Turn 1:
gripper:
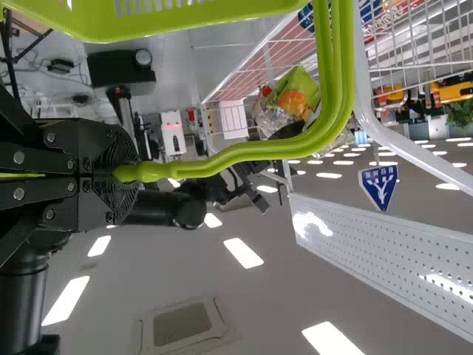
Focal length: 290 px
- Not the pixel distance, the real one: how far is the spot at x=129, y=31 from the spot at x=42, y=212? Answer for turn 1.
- Roughly 24.2 centimetres
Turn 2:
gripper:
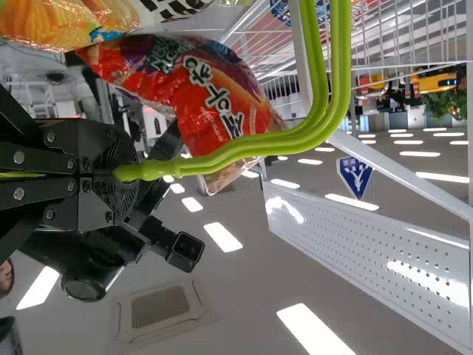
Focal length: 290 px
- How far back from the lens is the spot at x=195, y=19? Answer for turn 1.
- Roughly 29.5 centimetres
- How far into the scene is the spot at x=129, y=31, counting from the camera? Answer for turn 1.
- Roughly 31.2 centimetres
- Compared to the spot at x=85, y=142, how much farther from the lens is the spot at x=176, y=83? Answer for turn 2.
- Roughly 13.6 centimetres
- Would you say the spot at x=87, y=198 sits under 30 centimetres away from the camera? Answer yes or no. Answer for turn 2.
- Yes
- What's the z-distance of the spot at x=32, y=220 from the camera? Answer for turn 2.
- Roughly 11.7 centimetres
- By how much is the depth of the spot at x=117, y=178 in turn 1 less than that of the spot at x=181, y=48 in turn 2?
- 9.2 centimetres
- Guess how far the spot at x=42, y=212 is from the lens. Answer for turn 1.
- Roughly 14.4 centimetres
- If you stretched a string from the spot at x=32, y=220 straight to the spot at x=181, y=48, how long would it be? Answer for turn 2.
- Roughly 22.1 centimetres
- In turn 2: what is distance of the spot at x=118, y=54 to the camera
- Roughly 28.9 centimetres
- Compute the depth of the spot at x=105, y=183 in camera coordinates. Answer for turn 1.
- Roughly 18.5 centimetres
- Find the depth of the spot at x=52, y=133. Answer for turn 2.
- Roughly 12.5 centimetres
